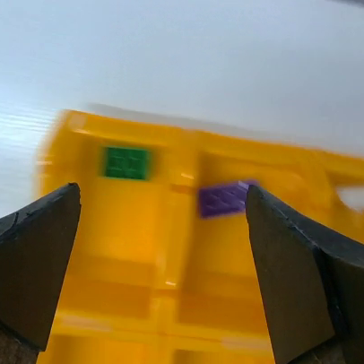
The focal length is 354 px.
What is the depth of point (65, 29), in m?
0.37
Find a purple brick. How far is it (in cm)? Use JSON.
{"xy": [225, 199], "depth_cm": 35.2}
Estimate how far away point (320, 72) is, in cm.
38.4
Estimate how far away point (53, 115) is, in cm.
36.6
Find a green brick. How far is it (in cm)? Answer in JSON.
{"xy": [126, 162], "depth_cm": 34.5}
